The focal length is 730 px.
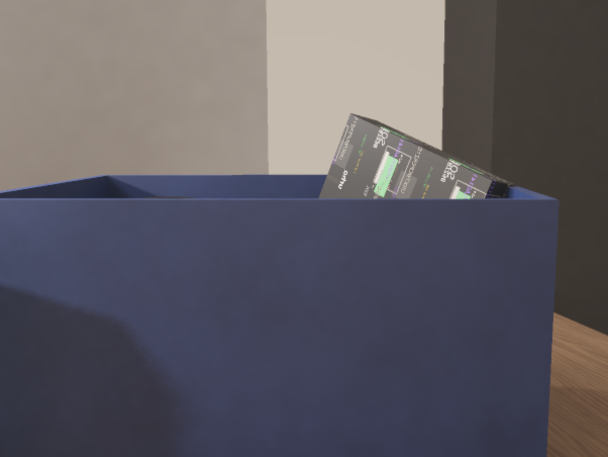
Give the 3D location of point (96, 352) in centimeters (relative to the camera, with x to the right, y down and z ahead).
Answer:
(-14.1, 8.4, 49.0)

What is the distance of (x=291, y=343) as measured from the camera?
479mm

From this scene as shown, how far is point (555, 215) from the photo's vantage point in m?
0.46

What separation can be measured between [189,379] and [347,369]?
0.11m

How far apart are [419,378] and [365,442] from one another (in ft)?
0.19

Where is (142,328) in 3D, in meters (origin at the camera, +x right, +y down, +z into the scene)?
(-0.108, 0.067, 0.485)

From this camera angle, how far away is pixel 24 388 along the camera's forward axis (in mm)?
497

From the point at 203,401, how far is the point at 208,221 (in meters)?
0.12

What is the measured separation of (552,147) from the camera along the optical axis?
1.86 meters

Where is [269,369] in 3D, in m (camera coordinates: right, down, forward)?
(-0.023, 0.094, 0.482)

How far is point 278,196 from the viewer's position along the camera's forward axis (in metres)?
0.76

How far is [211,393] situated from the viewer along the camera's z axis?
488mm

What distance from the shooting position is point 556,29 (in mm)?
1827

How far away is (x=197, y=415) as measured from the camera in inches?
19.30

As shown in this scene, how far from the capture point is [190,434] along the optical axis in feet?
1.62
